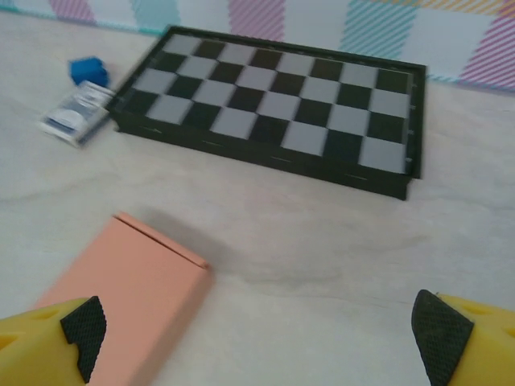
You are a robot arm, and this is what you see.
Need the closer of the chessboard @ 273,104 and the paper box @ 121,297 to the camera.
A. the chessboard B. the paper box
B
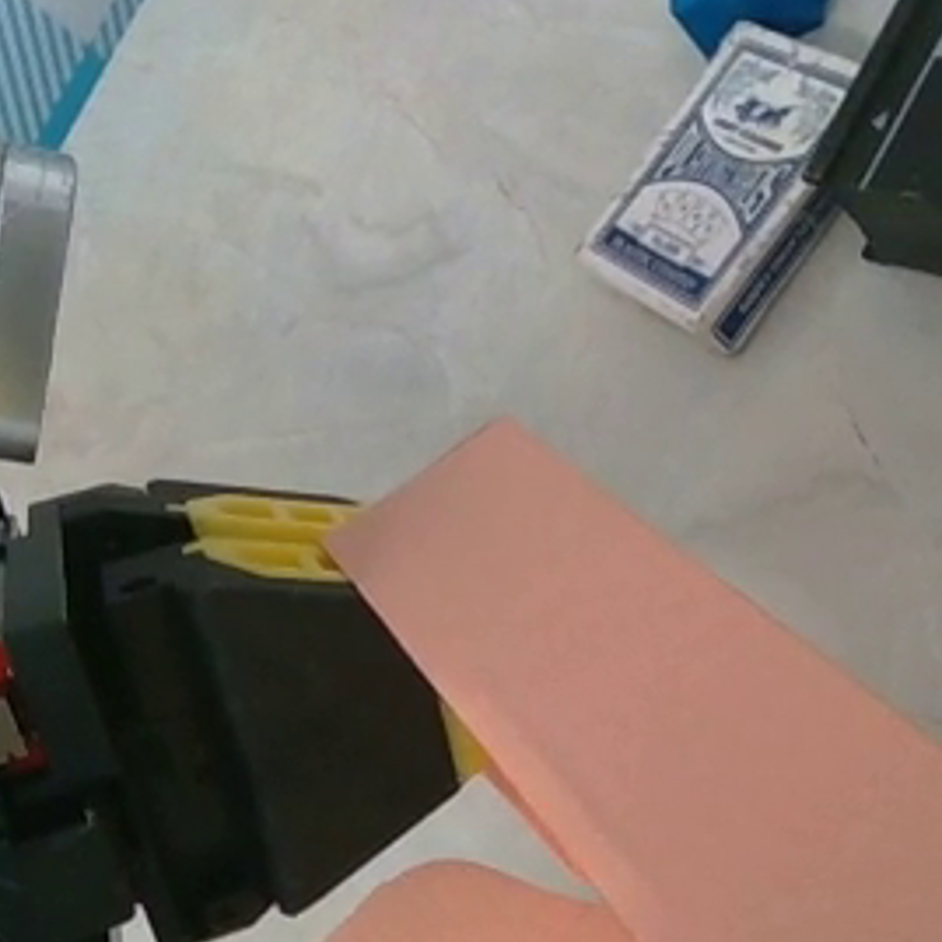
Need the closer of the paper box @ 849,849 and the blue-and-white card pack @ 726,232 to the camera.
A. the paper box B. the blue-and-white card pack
A
